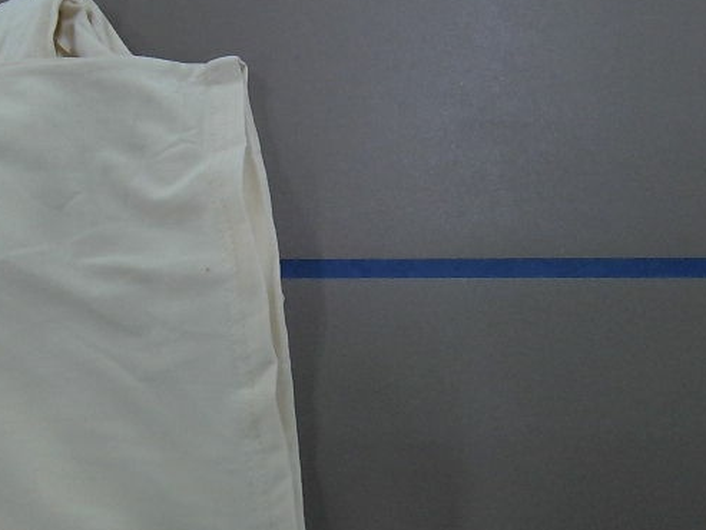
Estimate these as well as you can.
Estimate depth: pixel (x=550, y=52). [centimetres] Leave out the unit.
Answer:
36.6
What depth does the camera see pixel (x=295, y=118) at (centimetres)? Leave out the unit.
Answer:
35.2
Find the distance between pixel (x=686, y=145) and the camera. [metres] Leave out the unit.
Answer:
0.350
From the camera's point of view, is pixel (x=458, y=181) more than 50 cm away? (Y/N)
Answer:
N.
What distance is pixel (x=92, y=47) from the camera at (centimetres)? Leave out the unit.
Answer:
36.3
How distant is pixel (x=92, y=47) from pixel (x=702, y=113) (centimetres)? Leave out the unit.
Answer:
33.2
